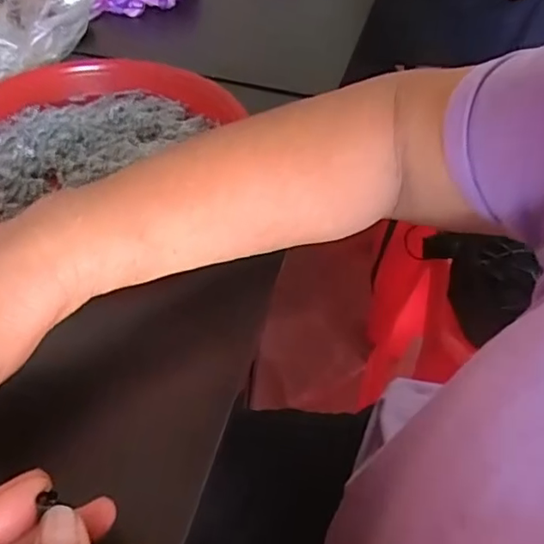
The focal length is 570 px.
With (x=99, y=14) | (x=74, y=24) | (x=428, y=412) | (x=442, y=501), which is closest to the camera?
(x=442, y=501)

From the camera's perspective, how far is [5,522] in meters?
0.206

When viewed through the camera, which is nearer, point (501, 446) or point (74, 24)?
point (501, 446)

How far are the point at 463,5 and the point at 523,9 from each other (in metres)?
0.122

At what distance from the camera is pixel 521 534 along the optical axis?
22.1 centimetres

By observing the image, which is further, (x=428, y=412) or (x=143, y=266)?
(x=428, y=412)

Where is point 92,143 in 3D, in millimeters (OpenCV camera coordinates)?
(-142, -102, 442)

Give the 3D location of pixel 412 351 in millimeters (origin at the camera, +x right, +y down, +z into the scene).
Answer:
(290, 165, 1220)

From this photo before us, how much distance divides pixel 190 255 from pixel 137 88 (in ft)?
0.912

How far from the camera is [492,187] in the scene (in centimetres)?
28.2

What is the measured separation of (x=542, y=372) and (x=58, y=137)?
1.220 feet

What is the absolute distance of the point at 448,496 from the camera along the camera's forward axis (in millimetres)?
268

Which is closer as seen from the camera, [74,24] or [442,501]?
[442,501]

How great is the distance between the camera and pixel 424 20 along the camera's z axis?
43.65 inches

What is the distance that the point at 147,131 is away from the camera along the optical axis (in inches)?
18.14

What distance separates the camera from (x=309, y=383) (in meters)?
1.198

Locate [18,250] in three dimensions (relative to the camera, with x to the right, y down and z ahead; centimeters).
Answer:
(-11.6, -1.0, 25.5)

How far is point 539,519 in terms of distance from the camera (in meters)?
0.217

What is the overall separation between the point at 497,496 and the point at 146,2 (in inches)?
24.51

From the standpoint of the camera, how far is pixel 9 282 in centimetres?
25.2

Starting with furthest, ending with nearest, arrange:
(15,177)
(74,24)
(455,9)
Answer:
(455,9) > (74,24) > (15,177)

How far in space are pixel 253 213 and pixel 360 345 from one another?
3.110ft

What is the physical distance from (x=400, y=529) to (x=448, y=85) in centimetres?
24.4
